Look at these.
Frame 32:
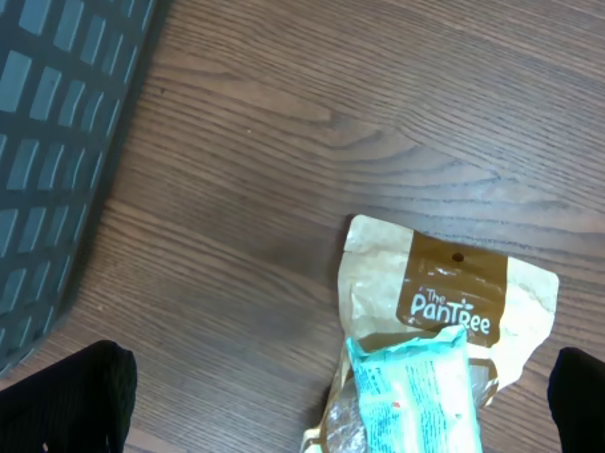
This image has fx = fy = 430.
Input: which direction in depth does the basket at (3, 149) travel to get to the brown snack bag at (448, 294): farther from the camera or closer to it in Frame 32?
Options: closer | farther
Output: farther
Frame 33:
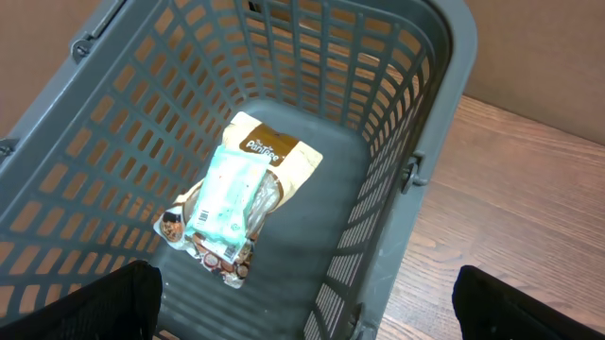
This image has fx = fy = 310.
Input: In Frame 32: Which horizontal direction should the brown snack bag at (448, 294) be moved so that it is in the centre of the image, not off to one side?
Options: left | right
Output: left
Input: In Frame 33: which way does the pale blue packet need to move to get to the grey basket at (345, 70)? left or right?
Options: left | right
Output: right
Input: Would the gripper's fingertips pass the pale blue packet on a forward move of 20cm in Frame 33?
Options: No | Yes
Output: No
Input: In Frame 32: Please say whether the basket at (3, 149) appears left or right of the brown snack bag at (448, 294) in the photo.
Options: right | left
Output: left
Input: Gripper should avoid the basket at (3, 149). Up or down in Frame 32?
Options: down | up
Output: down
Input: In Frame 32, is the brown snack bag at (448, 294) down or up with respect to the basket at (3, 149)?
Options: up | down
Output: down
